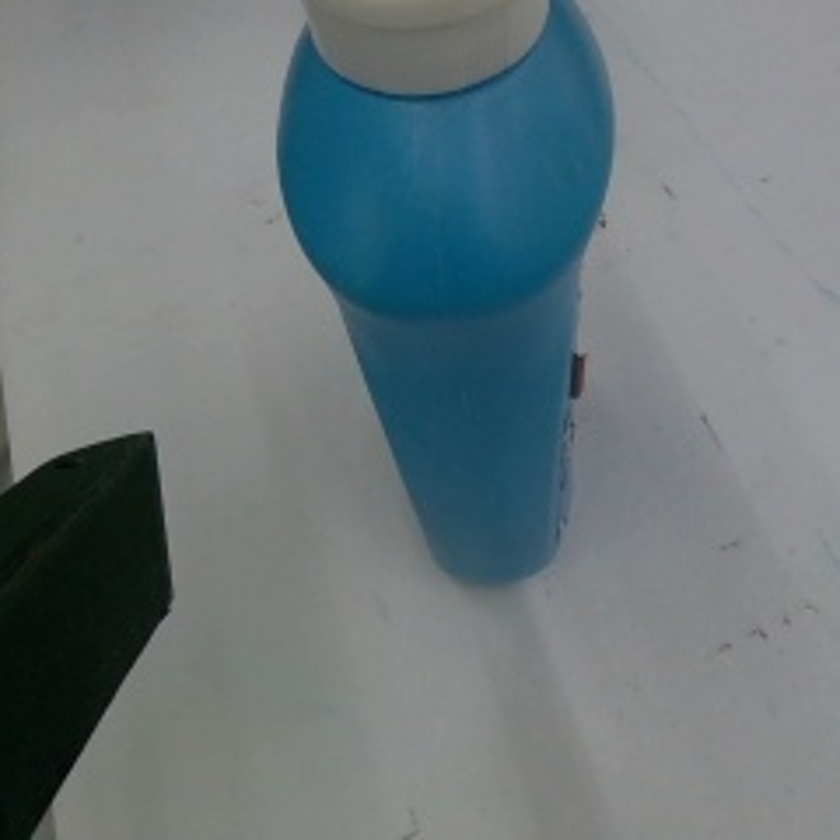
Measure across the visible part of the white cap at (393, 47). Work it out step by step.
Physical span ≈ 2.6 cm
Edge pixels: (320, 47), (530, 47)
Span in pixels = 530 − 320 = 210 px
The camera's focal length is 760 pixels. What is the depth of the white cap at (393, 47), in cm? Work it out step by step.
Distance = focal length × physical span / span in pixels = 760 × 2.6 / 210 = 9.4 cm
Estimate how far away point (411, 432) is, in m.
0.147
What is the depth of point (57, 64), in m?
0.384
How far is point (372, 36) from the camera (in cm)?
9.0
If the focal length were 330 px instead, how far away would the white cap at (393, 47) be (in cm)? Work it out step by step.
Distance = focal length × physical span / span in pixels = 330 × 2.6 / 210 = 4.1 cm
